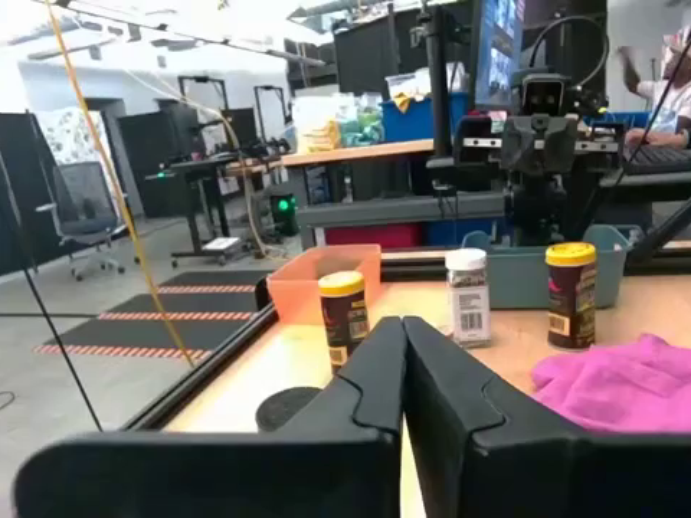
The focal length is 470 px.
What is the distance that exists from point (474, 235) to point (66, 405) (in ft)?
7.612

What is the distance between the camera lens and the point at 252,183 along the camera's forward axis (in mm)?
5254

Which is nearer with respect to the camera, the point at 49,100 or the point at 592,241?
the point at 592,241

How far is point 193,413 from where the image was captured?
0.468 m

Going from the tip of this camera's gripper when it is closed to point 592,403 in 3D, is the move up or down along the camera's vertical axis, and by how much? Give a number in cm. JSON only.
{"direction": "down", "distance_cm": 9.1}

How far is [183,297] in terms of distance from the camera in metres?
3.650

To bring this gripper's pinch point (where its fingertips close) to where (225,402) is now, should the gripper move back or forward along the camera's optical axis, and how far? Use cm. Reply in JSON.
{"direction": "forward", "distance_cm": 37.4}

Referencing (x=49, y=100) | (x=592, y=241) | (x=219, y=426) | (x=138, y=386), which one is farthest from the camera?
(x=49, y=100)

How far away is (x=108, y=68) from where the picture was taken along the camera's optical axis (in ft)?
17.291

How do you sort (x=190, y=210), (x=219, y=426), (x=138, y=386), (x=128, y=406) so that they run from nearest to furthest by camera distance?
(x=219, y=426) → (x=128, y=406) → (x=138, y=386) → (x=190, y=210)

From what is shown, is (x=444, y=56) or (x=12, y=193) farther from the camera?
(x=12, y=193)

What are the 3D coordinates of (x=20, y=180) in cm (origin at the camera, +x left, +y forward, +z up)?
(334.8, 485.5, 80.8)

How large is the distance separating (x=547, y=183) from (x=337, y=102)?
1.921 metres

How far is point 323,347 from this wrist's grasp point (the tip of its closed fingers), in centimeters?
48.0

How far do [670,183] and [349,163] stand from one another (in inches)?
69.77

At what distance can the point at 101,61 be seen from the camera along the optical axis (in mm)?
5217

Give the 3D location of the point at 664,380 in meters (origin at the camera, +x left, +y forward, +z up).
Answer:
(-0.265, 0.376, -0.101)

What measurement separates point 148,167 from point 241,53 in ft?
5.715

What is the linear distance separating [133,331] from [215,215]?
2.498 meters

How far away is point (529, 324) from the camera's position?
1.850ft

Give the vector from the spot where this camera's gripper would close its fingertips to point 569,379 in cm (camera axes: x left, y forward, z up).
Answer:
(-17.8, 28.0, -8.2)

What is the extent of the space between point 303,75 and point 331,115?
3.584 m

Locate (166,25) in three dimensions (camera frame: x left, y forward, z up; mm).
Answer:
(1923, 5043, 2512)

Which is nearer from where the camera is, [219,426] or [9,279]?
[219,426]

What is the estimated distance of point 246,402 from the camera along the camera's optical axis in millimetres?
481

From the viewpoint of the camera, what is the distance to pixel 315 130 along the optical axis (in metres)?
2.428

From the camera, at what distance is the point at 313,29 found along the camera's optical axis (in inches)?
212.93
